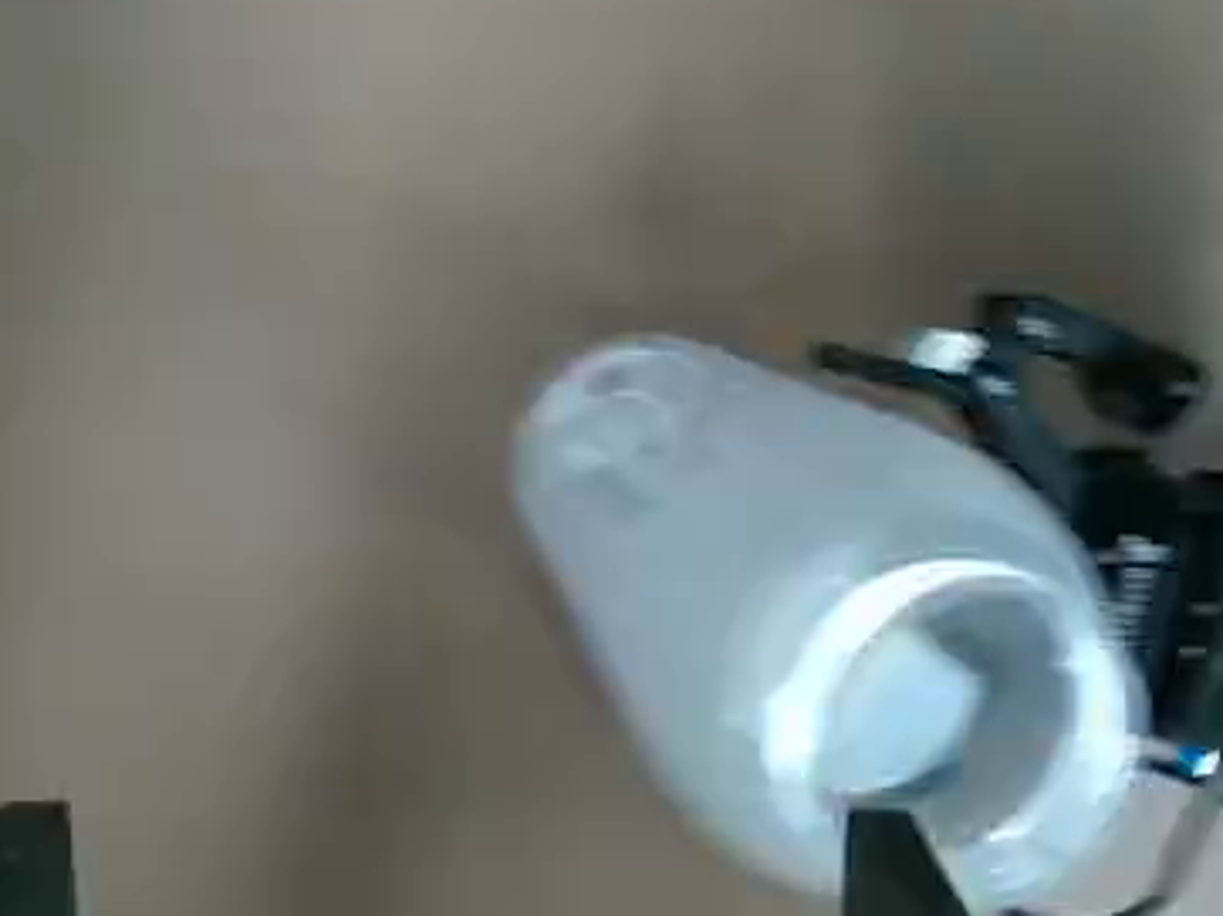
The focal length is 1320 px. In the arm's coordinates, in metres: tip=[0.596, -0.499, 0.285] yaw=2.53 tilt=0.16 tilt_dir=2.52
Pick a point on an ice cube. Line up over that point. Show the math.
Ice cube: at (910, 714)
Going straight down, the gripper lands at: (386, 443)
Error right in the image: about 0.107 m
Error up in the image: about -0.035 m
Image right, in the arm's axes = (cos(yaw), sin(yaw)) = (cos(2.53), sin(2.53)) = (-0.819, 0.574)
Image up, in the arm's axes = (-sin(yaw), cos(yaw)) = (-0.574, -0.819)
Move = error right * image right + error up * image up = 0.107 * (-0.819, 0.574) + (-0.035) * (-0.574, -0.819) = (-0.068, 0.090) m
Target = tip + move = (0.596, -0.499) + (-0.068, 0.090) = (0.528, -0.409) m
Length of the move = sqrt((-0.068)^2 + 0.090^2) = 0.113 m
Lined up before the move (within 0.02 m)? 0.113 >= 0.02, so no
